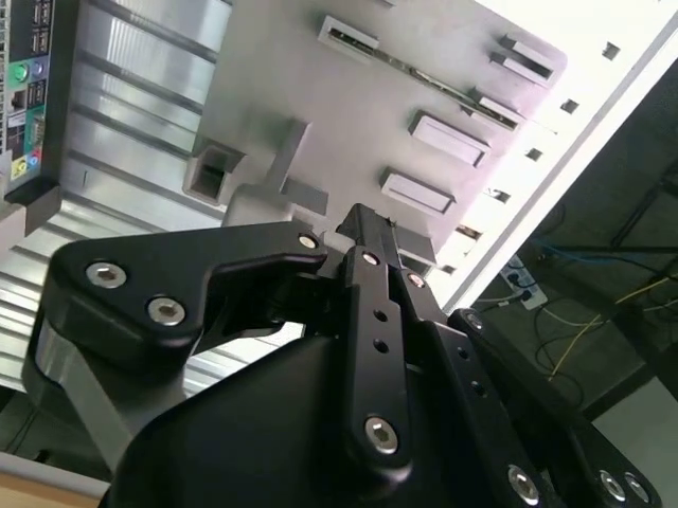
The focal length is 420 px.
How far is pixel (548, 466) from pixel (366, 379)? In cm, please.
roughly 5.0 centimetres

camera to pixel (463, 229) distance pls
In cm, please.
roughly 36.0 centimetres

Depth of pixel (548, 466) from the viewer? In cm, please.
roughly 9.0 centimetres

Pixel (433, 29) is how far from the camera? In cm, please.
roughly 27.1 centimetres

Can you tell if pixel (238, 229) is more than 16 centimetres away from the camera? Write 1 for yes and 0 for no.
0

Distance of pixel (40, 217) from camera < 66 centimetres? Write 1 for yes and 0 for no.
1

